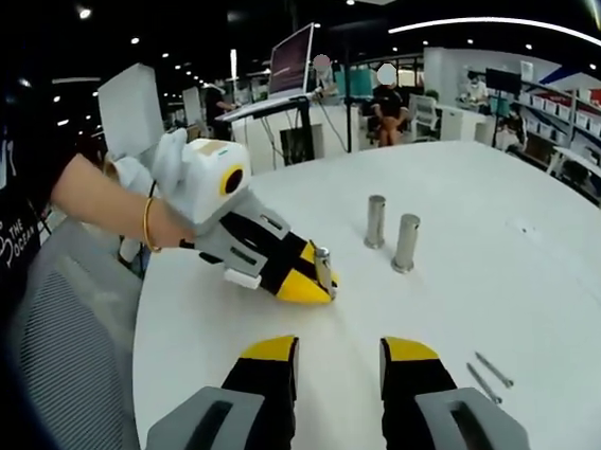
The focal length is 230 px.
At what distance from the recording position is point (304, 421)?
117 millimetres

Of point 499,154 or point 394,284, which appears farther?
point 499,154

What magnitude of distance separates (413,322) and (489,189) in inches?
15.73

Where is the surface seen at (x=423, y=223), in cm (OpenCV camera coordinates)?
(17.7, -0.4, 29.1)

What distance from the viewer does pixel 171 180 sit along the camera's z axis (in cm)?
14.8

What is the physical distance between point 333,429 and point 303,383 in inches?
1.80

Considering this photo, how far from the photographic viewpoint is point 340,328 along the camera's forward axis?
0.601ft

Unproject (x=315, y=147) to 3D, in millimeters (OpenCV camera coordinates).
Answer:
(133, -767, 2133)

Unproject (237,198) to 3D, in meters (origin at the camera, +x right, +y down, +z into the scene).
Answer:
(-0.060, -0.026, 0.209)

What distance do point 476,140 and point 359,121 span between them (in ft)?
7.345

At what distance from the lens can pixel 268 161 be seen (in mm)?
2108

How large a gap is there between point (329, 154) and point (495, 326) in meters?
2.179

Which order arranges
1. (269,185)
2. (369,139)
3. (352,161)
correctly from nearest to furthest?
(269,185)
(352,161)
(369,139)

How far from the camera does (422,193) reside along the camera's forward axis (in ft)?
1.207

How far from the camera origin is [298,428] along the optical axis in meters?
0.113

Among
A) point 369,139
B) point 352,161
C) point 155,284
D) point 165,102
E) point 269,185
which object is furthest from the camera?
point 165,102

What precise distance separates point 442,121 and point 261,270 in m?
3.803

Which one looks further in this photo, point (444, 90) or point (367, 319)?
point (444, 90)

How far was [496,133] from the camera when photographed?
2535 millimetres

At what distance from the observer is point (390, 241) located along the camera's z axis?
0.270 m

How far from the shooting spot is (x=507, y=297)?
0.159 m

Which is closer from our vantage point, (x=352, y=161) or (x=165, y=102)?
(x=352, y=161)

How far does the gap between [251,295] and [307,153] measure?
747mm
